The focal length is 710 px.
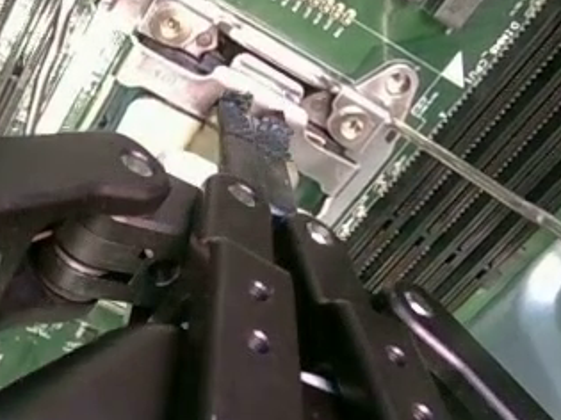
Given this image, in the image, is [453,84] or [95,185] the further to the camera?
[453,84]

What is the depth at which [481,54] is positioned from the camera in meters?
0.162

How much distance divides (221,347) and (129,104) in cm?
8.6

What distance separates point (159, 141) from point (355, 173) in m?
0.048

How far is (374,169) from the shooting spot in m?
0.173

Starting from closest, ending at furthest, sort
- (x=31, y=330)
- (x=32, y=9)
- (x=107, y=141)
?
(x=107, y=141) → (x=32, y=9) → (x=31, y=330)

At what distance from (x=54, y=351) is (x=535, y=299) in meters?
0.131

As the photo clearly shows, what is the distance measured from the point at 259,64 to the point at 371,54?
2.6cm

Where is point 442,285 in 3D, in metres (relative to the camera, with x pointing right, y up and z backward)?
(0.042, -0.020, -0.195)

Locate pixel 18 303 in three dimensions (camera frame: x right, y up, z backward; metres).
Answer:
(-0.039, -0.014, -0.103)

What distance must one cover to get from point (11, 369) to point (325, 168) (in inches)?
4.38

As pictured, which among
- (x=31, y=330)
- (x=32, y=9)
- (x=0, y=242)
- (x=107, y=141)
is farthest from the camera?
(x=31, y=330)

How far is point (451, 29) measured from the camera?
0.157 metres

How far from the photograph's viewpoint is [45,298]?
0.107m

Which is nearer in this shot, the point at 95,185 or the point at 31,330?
the point at 95,185

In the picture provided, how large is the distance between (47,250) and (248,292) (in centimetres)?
3.4

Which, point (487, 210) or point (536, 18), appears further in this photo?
point (487, 210)

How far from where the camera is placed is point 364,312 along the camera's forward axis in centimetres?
10.5

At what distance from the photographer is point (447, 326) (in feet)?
0.395

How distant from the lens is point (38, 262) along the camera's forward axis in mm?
106

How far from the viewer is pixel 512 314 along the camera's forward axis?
0.196 m

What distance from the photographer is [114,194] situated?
10.1 centimetres

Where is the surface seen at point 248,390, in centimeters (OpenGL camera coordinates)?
(-0.3, -1.9, -7.4)
